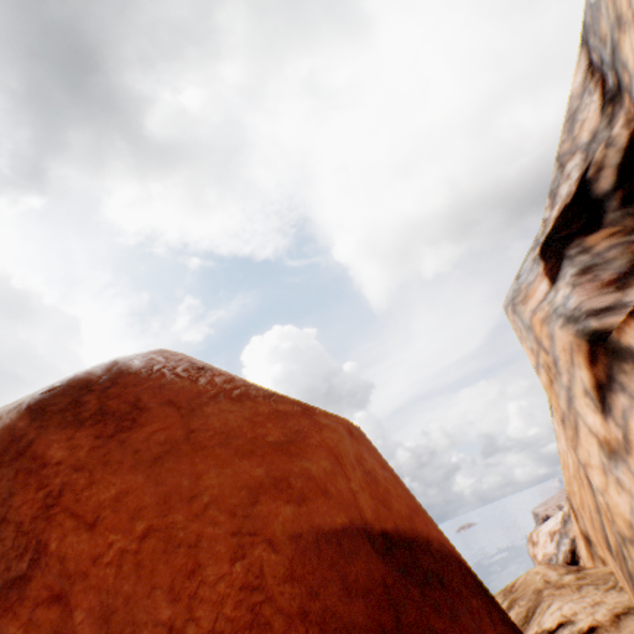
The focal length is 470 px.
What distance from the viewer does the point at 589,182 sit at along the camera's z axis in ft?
35.3

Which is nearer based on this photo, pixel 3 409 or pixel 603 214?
pixel 3 409

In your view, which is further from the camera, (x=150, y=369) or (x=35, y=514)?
(x=150, y=369)

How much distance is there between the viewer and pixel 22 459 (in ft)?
6.57

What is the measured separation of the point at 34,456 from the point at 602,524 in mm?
12451

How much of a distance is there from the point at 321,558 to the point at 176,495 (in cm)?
60

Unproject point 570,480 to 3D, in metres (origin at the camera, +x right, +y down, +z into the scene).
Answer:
(7.89, 5.14, 14.47)

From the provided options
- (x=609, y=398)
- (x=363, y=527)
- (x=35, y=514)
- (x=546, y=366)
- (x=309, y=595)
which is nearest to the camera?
(x=309, y=595)

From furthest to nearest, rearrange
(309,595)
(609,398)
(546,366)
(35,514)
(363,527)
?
(546,366), (609,398), (35,514), (363,527), (309,595)

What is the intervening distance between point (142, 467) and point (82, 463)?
0.90ft

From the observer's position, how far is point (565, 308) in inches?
341

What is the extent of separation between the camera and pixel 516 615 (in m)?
13.6

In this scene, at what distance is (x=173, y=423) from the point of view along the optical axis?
2.09 m

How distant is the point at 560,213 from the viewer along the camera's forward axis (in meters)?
11.6

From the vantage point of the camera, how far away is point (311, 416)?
2.25m

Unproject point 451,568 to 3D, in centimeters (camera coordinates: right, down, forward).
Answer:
(50, 94, 172)

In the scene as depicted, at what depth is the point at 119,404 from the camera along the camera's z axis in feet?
7.26

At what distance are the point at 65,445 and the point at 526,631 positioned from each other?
14676mm

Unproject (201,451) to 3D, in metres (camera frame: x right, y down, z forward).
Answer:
(-0.48, 0.56, 1.93)

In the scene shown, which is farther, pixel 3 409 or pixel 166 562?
pixel 3 409

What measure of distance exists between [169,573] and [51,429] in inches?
37.5

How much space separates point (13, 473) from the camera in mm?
1966

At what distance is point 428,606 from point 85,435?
153 cm
